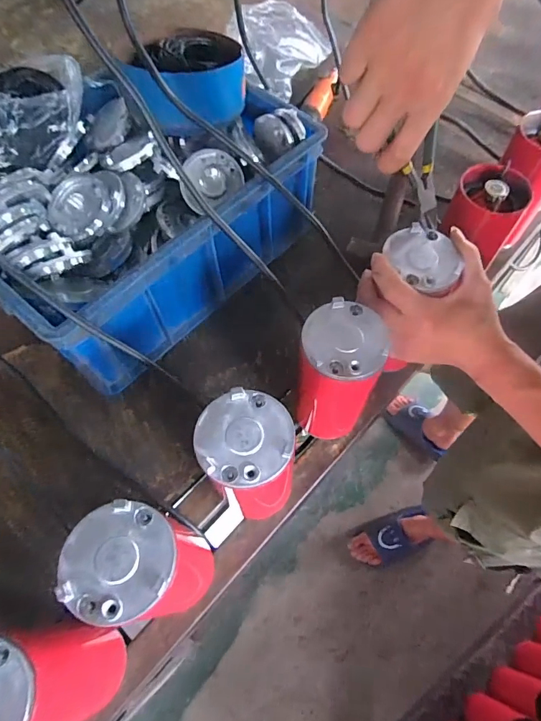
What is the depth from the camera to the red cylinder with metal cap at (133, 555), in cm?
34.8
